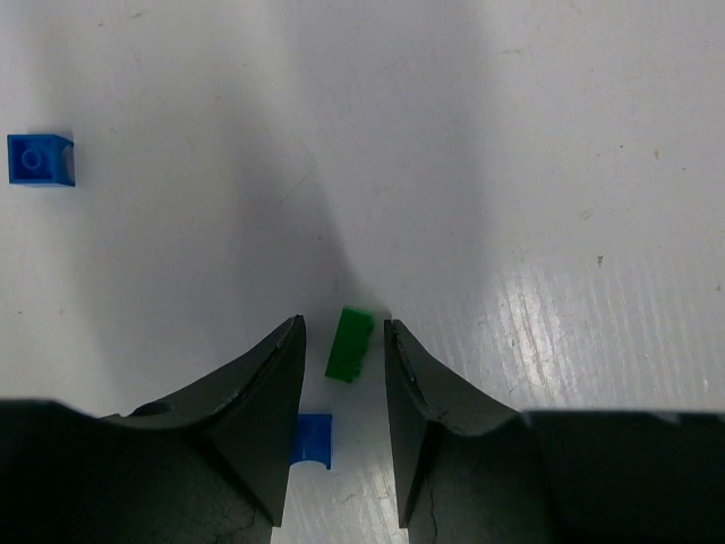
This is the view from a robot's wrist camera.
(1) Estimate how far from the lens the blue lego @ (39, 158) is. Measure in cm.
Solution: ~14.2 cm
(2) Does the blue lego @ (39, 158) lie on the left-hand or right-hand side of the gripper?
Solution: Left
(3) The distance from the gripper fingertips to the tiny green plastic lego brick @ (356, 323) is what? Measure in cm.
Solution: ~0.5 cm
